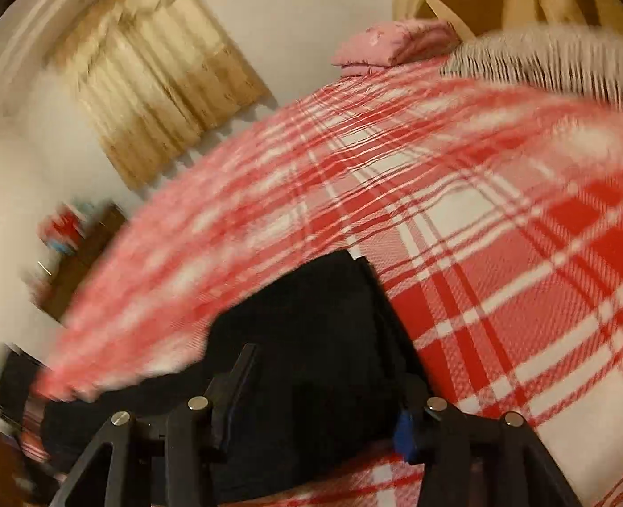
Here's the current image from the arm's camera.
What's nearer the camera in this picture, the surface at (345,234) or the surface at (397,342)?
the surface at (397,342)
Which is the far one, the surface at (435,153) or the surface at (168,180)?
the surface at (168,180)
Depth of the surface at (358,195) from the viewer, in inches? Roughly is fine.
about 12 inches
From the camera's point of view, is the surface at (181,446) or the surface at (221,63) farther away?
the surface at (221,63)
